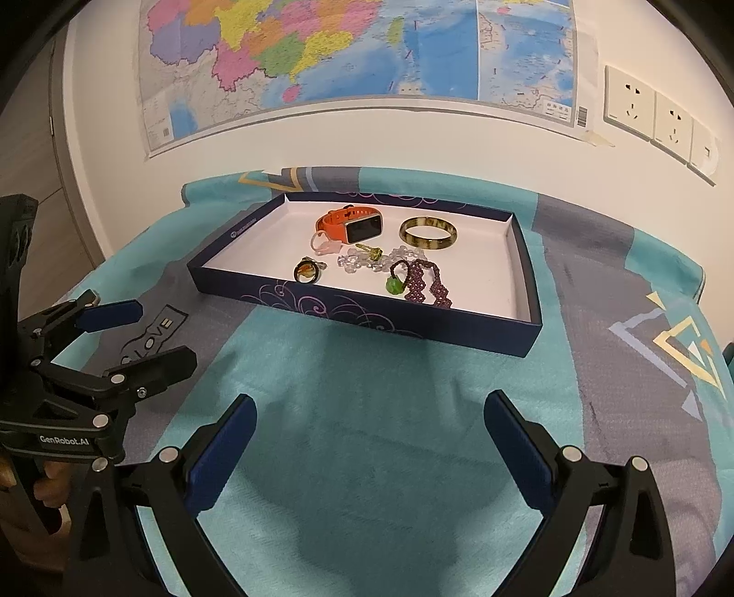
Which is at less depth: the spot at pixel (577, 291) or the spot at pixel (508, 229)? the spot at pixel (577, 291)
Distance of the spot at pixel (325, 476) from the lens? about 0.125 m
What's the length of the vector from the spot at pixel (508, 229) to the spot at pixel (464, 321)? about 0.187 m
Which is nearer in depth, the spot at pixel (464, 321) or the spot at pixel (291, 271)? the spot at pixel (464, 321)
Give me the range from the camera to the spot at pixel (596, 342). about 0.172 m
